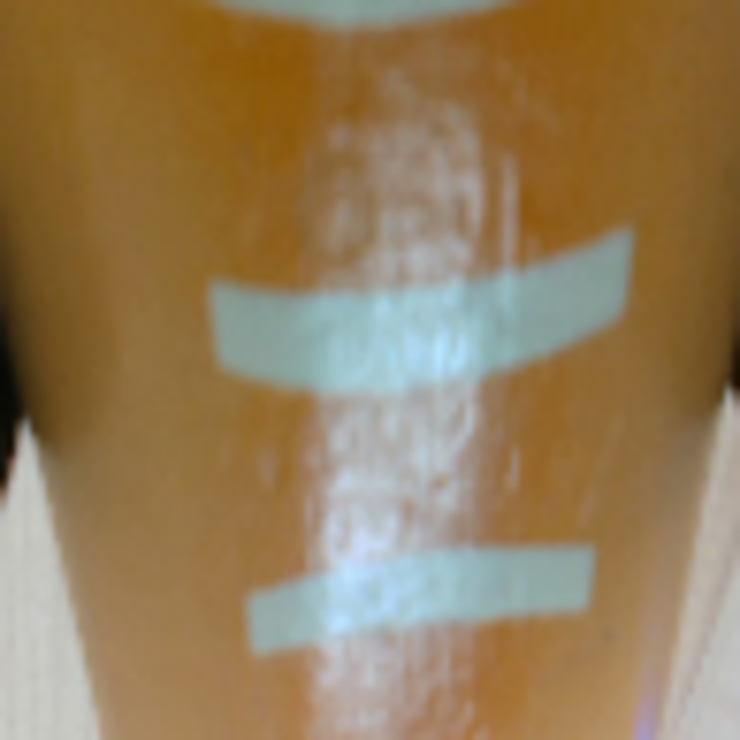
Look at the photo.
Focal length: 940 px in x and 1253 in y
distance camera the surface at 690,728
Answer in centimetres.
Maybe 37.2 cm.

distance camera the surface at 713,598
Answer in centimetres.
Maybe 34.5 cm.

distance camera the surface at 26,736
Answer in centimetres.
Maybe 33.8 cm.

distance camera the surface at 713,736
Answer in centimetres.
Maybe 37.5 cm.

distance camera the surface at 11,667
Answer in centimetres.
Maybe 32.4 cm.

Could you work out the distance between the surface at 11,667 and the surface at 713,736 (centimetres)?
Around 26.2 cm, point to point.

